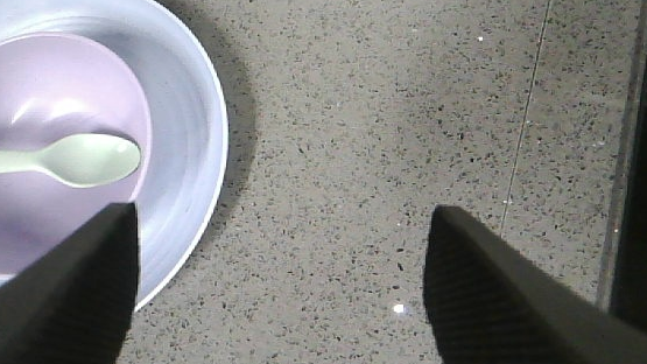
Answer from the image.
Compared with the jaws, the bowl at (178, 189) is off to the left.
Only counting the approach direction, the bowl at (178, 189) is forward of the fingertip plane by 20.4 cm.
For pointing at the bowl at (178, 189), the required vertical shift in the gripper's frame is down.
